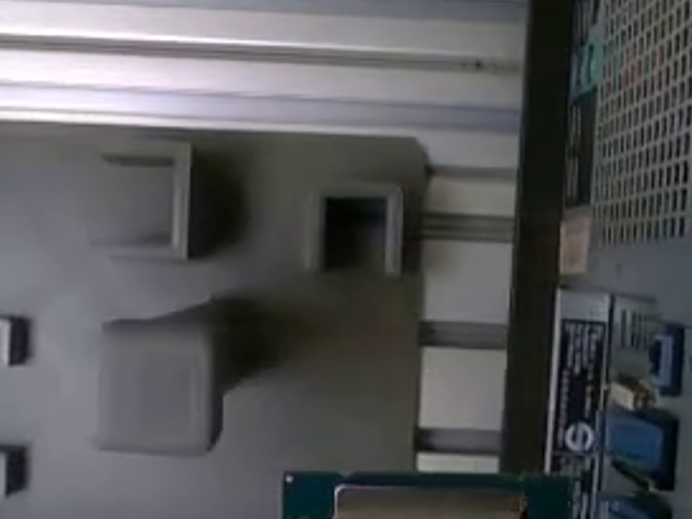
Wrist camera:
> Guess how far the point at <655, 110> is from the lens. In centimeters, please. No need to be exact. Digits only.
25
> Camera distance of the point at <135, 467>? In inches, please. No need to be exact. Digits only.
14
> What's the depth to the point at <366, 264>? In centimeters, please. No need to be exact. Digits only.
35
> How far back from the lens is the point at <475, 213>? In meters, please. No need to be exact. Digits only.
0.37
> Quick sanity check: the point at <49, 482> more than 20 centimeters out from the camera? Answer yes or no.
Yes
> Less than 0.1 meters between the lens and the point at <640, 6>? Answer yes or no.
No
